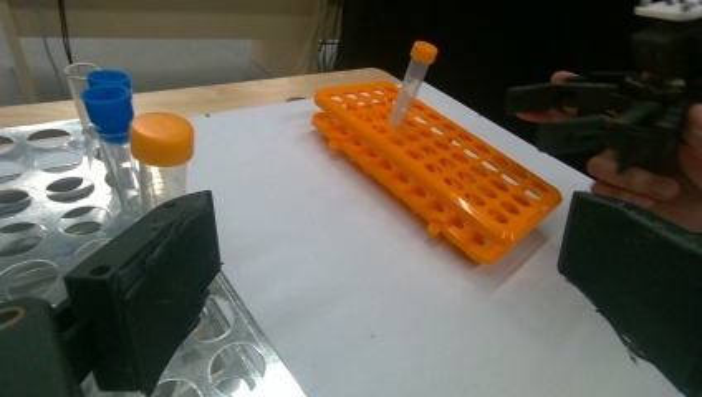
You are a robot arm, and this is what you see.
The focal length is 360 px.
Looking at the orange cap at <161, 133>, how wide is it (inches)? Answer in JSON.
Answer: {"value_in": 0.8}
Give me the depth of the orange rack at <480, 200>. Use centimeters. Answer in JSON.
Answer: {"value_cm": 29.7}
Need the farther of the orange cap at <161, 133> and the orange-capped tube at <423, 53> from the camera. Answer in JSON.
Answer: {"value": "orange-capped tube"}
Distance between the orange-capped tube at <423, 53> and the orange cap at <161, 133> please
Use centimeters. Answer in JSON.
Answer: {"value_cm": 24.2}
